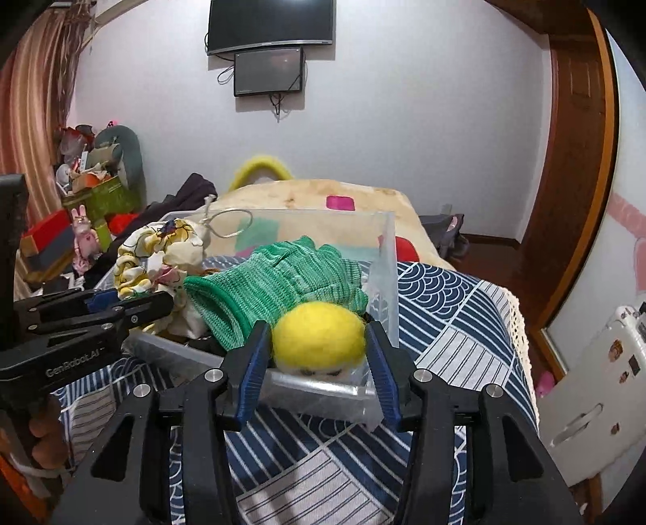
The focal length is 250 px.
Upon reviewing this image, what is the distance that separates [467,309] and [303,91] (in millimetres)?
1439

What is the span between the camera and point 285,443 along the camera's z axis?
137 millimetres

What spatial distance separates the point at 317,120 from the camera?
1.27m

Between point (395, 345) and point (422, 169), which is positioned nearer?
point (395, 345)

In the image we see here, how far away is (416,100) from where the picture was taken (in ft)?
3.82

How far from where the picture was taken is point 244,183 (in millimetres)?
1472

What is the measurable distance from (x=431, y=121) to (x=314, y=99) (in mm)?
721

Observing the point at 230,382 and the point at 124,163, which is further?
the point at 124,163

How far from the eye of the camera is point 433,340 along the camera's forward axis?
7.36 inches

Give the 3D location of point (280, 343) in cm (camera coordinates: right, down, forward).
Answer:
(-1.7, 3.5, 11.3)

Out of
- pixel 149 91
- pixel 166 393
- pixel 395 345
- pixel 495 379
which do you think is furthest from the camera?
pixel 149 91

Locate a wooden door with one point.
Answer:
(573, 161)

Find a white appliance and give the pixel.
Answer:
(598, 387)

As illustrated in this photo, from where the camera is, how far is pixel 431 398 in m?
0.06

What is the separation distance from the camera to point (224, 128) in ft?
4.19

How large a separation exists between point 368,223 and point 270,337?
14.6cm

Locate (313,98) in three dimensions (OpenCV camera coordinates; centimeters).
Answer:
(-1.4, -97.3, 118.9)

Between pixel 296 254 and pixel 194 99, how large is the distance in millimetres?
1604

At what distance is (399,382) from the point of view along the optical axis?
7.4 cm

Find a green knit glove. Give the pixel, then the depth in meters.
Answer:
(283, 275), 0.145 meters
